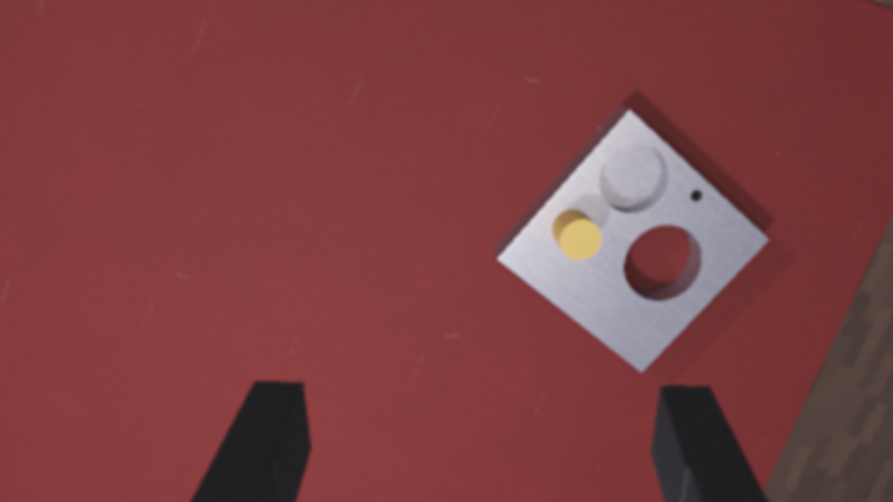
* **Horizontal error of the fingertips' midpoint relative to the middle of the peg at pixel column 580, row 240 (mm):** 103 mm
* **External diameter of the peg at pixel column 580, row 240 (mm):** 23 mm
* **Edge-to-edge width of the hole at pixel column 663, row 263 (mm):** 48 mm
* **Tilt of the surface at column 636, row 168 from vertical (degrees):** 90 deg
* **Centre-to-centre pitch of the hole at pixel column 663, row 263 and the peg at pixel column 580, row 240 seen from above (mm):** 62 mm
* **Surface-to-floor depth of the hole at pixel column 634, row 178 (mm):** 14 mm
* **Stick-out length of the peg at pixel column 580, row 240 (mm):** 22 mm
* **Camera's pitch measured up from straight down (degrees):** 19 deg
